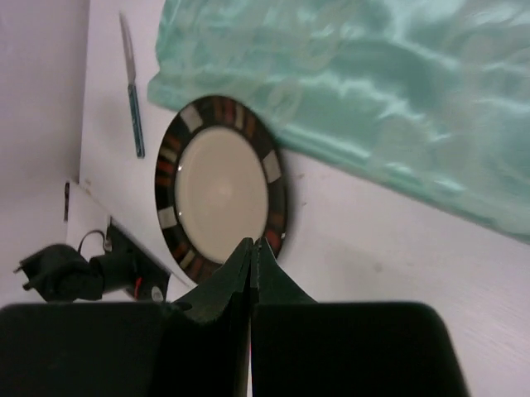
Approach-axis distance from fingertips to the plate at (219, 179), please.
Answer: approximately 7 in
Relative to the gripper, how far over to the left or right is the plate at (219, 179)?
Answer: left 2 in
